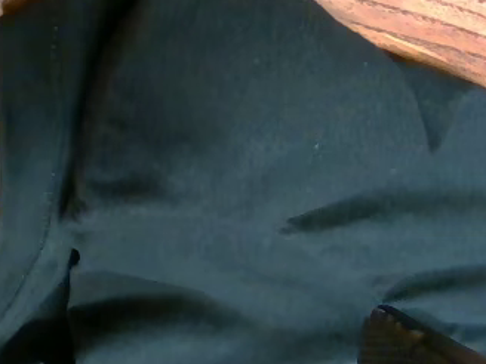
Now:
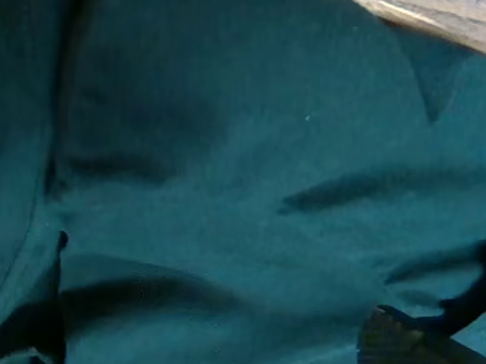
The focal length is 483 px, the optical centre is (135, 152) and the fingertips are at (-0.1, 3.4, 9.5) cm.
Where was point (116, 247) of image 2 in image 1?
[125, 265]
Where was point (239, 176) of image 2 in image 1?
[248, 199]
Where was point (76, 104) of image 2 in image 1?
[100, 130]
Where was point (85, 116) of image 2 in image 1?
[107, 141]
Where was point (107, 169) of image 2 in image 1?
[125, 191]
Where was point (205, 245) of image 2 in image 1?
[211, 263]
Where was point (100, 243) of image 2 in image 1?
[110, 261]
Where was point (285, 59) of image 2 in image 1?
[299, 92]
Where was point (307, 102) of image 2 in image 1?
[317, 131]
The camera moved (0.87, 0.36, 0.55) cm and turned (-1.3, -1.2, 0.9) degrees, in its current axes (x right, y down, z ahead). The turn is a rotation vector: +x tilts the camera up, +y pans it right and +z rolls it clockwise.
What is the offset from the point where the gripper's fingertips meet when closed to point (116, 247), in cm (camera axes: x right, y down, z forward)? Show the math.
Match in image 1: (125, 265)
Lens distortion: small
Corrected for the turn = (125, 265) rotated by (1.3, 1.2, -0.9) degrees = (137, 254)
Parallax in x = 137 - 116 = 21 px
Pixels from centre = 137 - 135 = 2 px
Depth = (focal length * move right - pixels from centre * move ahead) / parallax = (483 * 0.87 - 2 * 0.55) / 21 = (420.21 - 1.1) / 21 = 419.11 / 21 = 20.0 cm
Right of the camera = (x - centre x) * depth / focal length = (116 - 135) * 20.0 / 483 = -0.8 cm
Down from the camera = (y - centre y) * depth / focal length = (247 - 152) * 20.0 / 483 = 3.9 cm
Offset = (right, down, depth) - fingertips = (-0.8, 3.9, 20.0) - (-0.1, 3.4, 9.5) = (-0.7, 0.5, 10.5) cm
Is that point where the fingertips would close? no
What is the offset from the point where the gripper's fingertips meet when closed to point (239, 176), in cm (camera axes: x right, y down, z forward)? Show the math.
Match in image 1: (248, 199)
Lens distortion: small
Corrected for the turn = (248, 199) rotated by (1.3, 1.2, -0.9) degrees = (259, 186)
Parallax in x = 259 - 239 = 20 px
Pixels from centre = 259 - 135 = 124 px
Depth = (focal length * move right - pixels from centre * move ahead) / parallax = (483 * 0.87 - 124 * 0.55) / 20 = (420.21 - 68.2) / 20 = 352.01 / 20 = 17.6 cm
Right of the camera = (x - centre x) * depth / focal length = (239 - 135) * 17.6 / 483 = 3.8 cm
Down from the camera = (y - centre y) * depth / focal length = (176 - 152) * 17.6 / 483 = 0.9 cm
Offset = (right, down, depth) - fingertips = (3.8, 0.9, 17.6) - (-0.1, 3.4, 9.5) = (3.9, -2.5, 8.1) cm
Is that point where the fingertips would close? no
